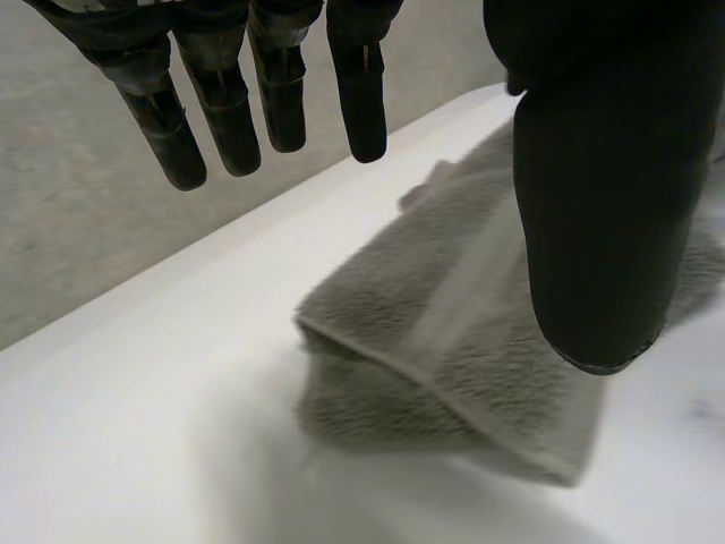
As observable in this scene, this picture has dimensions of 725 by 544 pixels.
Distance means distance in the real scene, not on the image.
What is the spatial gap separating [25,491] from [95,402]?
0.238ft

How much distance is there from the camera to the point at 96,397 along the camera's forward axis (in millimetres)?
332

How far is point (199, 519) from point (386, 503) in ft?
0.277

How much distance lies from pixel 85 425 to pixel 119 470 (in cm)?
8.0

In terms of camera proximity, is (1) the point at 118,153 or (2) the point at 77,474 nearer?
(2) the point at 77,474

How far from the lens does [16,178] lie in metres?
0.553

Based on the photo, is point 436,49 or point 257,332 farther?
point 436,49

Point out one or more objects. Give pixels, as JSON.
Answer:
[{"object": "towel", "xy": [453, 341]}]

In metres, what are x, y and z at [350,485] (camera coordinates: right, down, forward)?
(-0.005, 0.087, 0.183)

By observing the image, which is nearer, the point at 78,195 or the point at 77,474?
the point at 77,474

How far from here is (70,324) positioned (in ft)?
1.794

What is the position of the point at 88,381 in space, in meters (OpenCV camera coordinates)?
(-0.226, 0.087, 0.363)

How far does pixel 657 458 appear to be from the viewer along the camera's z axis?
160 millimetres

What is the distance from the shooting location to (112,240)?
625 mm

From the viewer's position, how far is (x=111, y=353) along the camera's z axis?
0.399m

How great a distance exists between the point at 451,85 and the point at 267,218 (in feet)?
1.776

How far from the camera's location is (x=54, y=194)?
578 mm

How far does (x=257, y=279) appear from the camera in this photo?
425 millimetres
